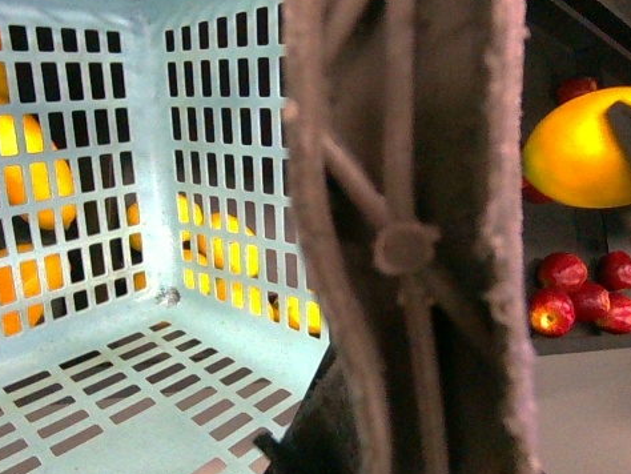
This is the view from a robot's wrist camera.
1. What distance is point (x=104, y=12) from the camera at?
30.9 centimeters
2. What distance is point (x=113, y=300) from the camera at?
36.1 centimeters
3. What distance is point (x=218, y=462) from the camera at?
25.4 centimeters
4. What distance is point (x=75, y=8) from the camera at?
29.6 centimeters
5. What distance is point (x=192, y=17) from the camera at?
30.8 centimeters
6. What distance is point (x=197, y=121) from the camera at?
33.4 centimeters
7. what depth is point (x=177, y=145) at
34.8 centimeters
8. Say how far point (x=113, y=300) is from point (x=104, y=12).
18.3 centimeters
